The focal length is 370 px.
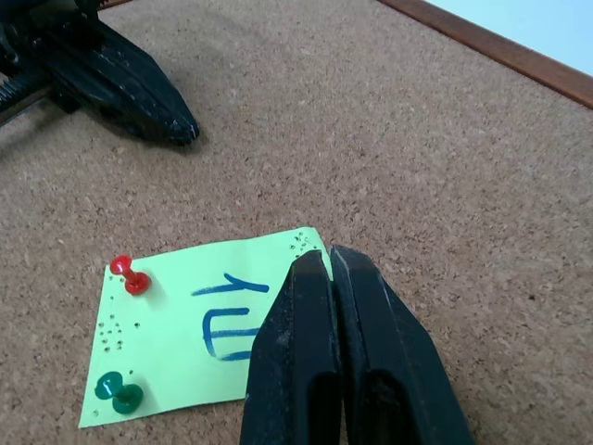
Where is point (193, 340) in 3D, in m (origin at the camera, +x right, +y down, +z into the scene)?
(-0.030, 0.036, 0.110)

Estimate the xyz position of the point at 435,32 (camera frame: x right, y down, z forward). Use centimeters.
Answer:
(8.0, -10.7, 20.3)

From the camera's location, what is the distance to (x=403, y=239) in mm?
127

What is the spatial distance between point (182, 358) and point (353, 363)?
0.064m

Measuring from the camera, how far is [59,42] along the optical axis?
14.9 cm

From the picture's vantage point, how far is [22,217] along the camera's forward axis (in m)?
0.143

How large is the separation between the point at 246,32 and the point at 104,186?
12.9cm

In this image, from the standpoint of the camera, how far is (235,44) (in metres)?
0.210

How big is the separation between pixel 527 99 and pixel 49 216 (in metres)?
0.212

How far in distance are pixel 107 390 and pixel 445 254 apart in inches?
4.26

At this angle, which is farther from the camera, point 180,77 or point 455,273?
point 180,77

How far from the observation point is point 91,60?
5.78 inches

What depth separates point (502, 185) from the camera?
0.453 ft

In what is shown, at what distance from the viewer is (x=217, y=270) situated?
12.3 cm

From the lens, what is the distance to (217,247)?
0.129m

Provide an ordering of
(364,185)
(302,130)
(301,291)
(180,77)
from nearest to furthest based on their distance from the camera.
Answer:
(301,291) → (364,185) → (302,130) → (180,77)

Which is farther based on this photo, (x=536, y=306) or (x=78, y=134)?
(x=78, y=134)

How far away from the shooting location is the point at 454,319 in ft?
0.361

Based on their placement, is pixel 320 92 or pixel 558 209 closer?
pixel 558 209

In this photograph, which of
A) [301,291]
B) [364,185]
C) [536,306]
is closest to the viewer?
[301,291]

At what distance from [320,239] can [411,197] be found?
0.039 meters

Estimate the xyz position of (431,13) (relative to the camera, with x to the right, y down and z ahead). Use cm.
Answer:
(8.2, -12.3, 21.3)

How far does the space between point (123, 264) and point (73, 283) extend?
1.14 inches
